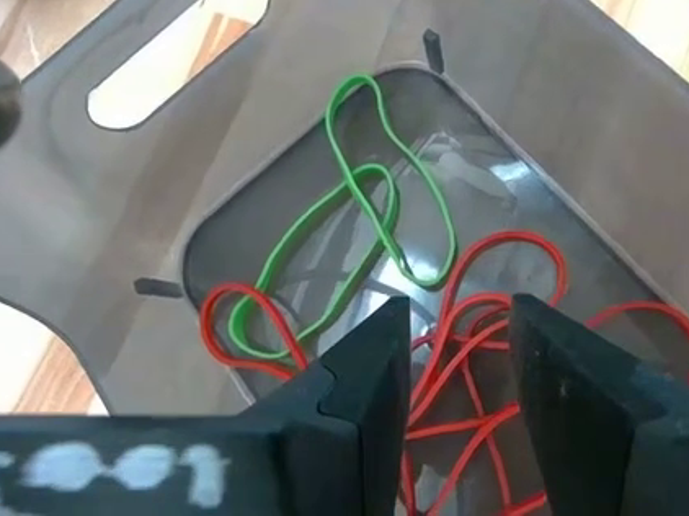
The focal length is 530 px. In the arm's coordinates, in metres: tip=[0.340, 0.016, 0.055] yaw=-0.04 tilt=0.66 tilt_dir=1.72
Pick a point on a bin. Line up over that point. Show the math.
Bin: pixel (105, 173)
Spot straight below the gripper: (477, 342)
Error right in the picture ≈ -0.145 m
Error up in the picture ≈ 0.067 m
Picture right, in the arm's axes = (cos(yaw), sin(yaw)) = (cos(-0.04), sin(-0.04)) = (0.999, -0.040)
Picture up, in the arm's axes = (-sin(yaw), cos(yaw)) = (0.040, 0.999)
Move = error right × picture right + error up × picture up = -0.145 × (0.999, -0.040) + 0.067 × (0.040, 0.999) = (-0.142, 0.073) m
New position = tip + move = (0.340, 0.016) + (-0.142, 0.073) = (0.198, 0.089) m
Distance to move = √((-0.142)² + 0.073²) = 0.160 m
Lined up to begin with (within 0.02 m)? 0.160 ≥ 0.02, so no
